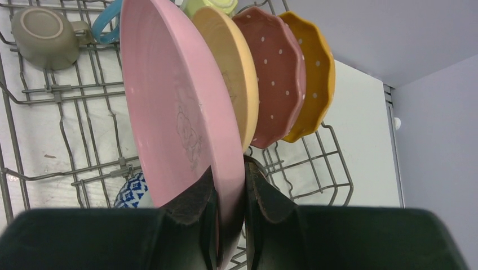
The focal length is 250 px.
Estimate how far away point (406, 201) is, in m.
0.635
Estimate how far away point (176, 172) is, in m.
0.219
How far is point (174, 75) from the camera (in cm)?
18.5
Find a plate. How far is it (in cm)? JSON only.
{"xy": [314, 46], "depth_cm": 31.6}
